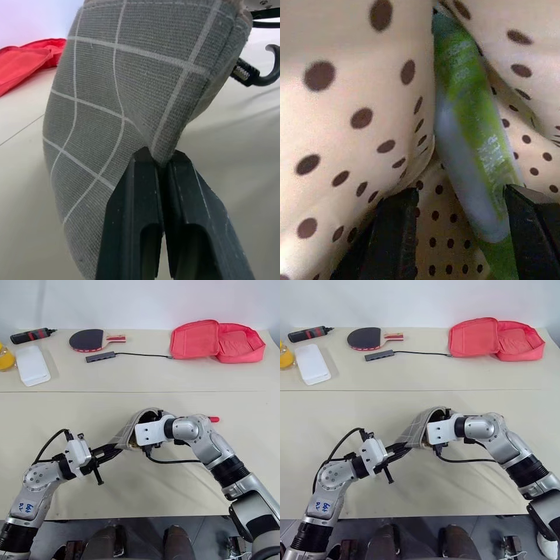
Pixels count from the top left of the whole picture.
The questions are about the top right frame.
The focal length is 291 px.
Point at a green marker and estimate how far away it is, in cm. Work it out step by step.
Pixel: (475, 156)
Opposite edges: (443, 162), (508, 142)
Size in the image = √((508 - 443)² + (162 - 142)²) = 68 px
Actual size ≈ 2.5 cm
Depth = focal length × actual size / size in the image = 291 × 2.5 / 68 = 10.7 cm
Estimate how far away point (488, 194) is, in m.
0.107
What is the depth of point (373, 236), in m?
0.069
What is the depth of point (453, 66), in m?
0.093
